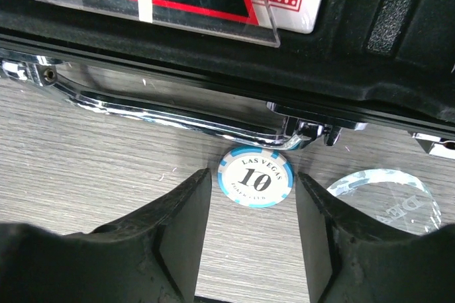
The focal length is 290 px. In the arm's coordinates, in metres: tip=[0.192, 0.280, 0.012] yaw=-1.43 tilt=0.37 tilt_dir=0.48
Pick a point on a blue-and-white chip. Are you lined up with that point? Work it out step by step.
Blue-and-white chip: pixel (254, 175)
Going straight down, the gripper lands at: (251, 175)
Gap right in the image ≈ 0.001 m
Gap up in the image ≈ 0.000 m
Image right, in the arm's axes = (cos(yaw), sin(yaw)) = (cos(-1.43), sin(-1.43)) = (0.140, -0.990)
Image up, in the arm's axes = (-sin(yaw), cos(yaw)) = (0.990, 0.140)
Move = gap right × image right + gap up × image up = 0.001 × (0.140, -0.990) + 0.000 × (0.990, 0.140) = (0.000, -0.001) m
New position = tip + move = (0.192, 0.280) + (0.000, -0.001) = (0.192, 0.279) m
Length of the move = √(0.000² + (-0.001)²) = 0.001 m
Lined up (within 0.02 m)? 0.001 < 0.02, so yes
